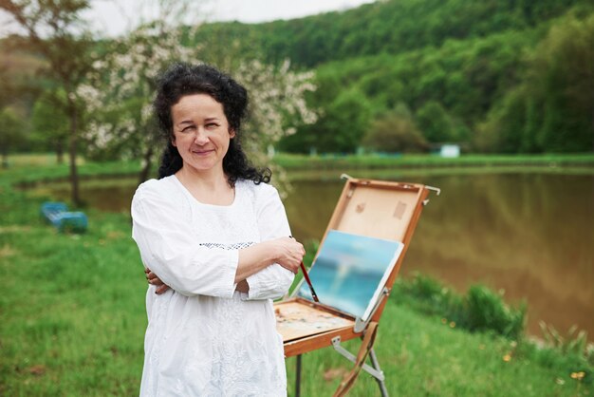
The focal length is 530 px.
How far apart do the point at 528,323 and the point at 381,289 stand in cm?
501

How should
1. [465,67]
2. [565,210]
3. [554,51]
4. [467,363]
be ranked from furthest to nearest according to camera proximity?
[465,67] → [554,51] → [565,210] → [467,363]

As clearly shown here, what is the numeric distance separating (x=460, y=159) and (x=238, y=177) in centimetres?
4049

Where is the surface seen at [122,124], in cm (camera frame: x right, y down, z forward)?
(-433, -183, 1328)

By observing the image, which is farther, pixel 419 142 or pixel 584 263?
pixel 419 142

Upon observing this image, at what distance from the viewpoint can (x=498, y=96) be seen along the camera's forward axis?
70.6 m

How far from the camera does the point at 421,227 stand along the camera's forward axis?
45.2 feet

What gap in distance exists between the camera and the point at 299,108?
1457 cm

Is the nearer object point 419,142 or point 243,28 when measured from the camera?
point 243,28

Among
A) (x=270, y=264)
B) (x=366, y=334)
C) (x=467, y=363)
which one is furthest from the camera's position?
(x=467, y=363)

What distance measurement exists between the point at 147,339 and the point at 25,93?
1558 cm

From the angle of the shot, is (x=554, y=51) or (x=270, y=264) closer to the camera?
(x=270, y=264)

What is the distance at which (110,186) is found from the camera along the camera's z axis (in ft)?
80.4

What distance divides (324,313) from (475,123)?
71.0 meters

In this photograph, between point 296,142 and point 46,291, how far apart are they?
168 feet

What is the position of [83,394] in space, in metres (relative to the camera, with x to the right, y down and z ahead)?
(-1.28, 1.18, 3.21)

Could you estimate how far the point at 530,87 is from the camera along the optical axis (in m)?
55.8

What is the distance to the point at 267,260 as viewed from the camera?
1806 mm

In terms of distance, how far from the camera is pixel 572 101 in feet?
164

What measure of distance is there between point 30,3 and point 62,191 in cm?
976

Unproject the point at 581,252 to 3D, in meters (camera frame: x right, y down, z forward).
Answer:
(5.72, 1.08, 10.75)

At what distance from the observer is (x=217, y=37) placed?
43.1 ft

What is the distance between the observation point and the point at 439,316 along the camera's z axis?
6.04 m
